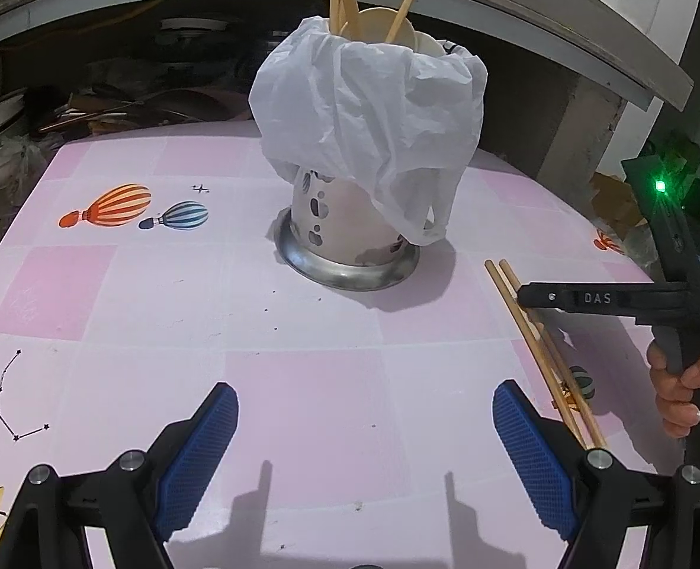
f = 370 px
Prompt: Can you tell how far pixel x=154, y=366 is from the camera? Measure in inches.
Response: That's 7.5 in.

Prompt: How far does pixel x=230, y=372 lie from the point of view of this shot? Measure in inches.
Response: That's 7.9 in.

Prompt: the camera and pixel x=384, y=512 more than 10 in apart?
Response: No

